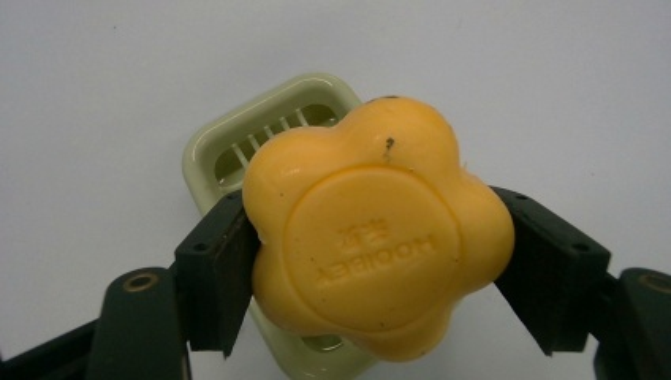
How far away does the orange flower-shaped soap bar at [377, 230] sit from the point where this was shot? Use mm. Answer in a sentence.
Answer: Seen from the camera, the orange flower-shaped soap bar at [377, 230] lies at a depth of 69 mm.
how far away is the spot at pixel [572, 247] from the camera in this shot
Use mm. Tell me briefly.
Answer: The spot at pixel [572, 247] sits 67 mm from the camera.
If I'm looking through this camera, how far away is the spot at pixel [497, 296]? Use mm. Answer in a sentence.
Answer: The spot at pixel [497, 296] is at a depth of 159 mm.
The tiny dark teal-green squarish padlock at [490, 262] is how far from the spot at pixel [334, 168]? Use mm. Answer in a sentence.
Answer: This photo doesn't show any tiny dark teal-green squarish padlock.
